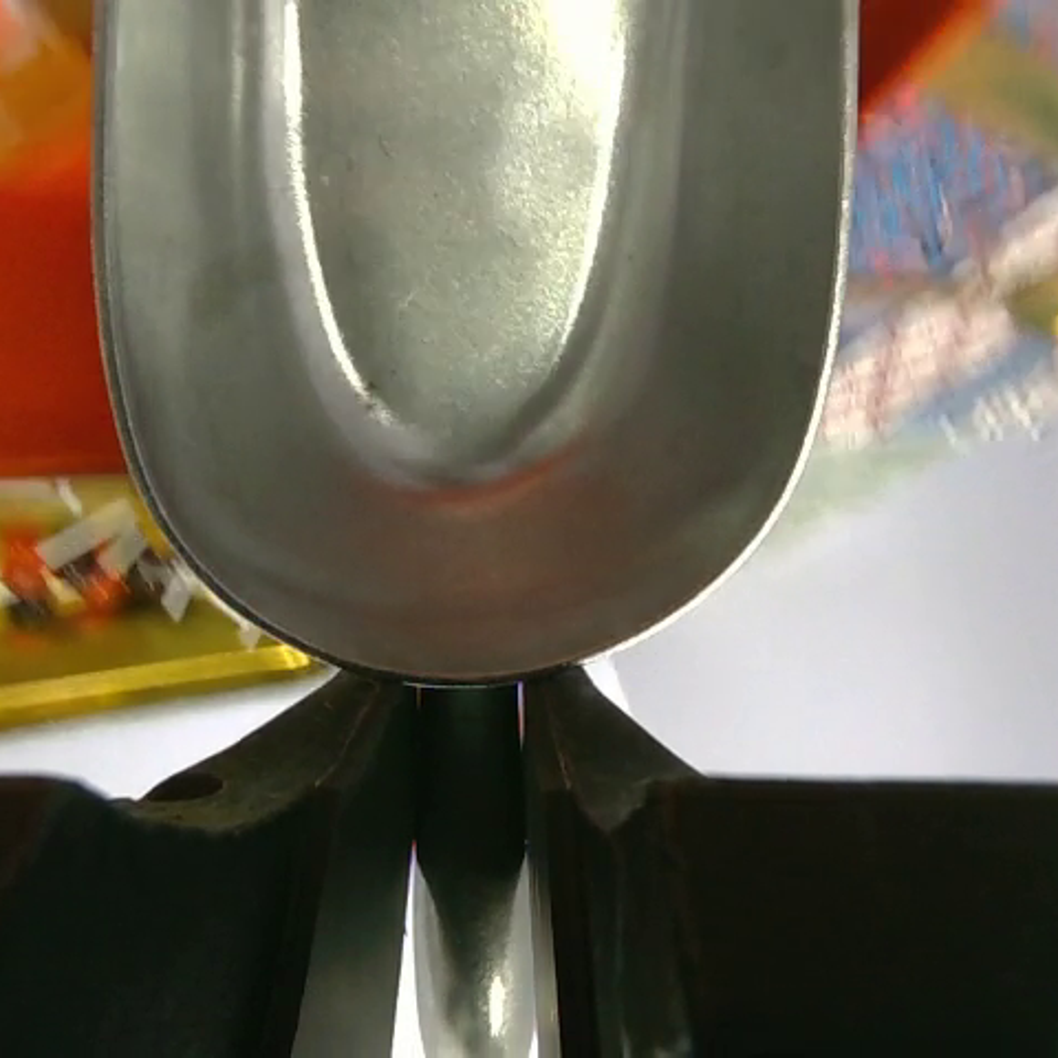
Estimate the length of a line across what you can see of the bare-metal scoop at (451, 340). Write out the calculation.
Real span: about 8.5 cm
Opposite edges: (106, 340), (832, 340)
Apparent span = 832 - 106 = 726 px
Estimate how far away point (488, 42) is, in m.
0.111
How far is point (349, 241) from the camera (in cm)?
11.8
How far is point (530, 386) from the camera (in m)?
0.125
